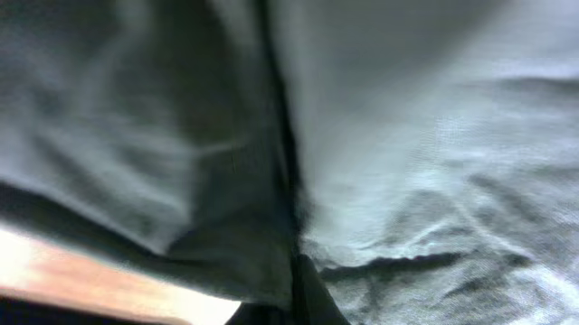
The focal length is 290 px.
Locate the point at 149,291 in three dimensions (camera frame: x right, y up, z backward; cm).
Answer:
(-8.0, -7.6, -17.0)

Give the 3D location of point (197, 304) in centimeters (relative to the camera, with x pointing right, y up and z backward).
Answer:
(-5.5, -8.9, -18.0)

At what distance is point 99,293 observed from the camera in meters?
0.175

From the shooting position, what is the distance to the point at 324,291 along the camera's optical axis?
0.220 ft

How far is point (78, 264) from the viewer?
151mm

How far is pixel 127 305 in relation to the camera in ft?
0.608

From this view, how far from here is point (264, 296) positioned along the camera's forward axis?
0.066m

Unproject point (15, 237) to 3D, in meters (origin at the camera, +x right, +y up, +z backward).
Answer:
(-0.126, -0.036, -0.135)

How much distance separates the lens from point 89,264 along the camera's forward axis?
151mm

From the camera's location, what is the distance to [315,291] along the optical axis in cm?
6.7

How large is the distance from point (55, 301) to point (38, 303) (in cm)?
1.4

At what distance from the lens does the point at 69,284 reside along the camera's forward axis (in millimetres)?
169

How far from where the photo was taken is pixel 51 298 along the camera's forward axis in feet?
0.601
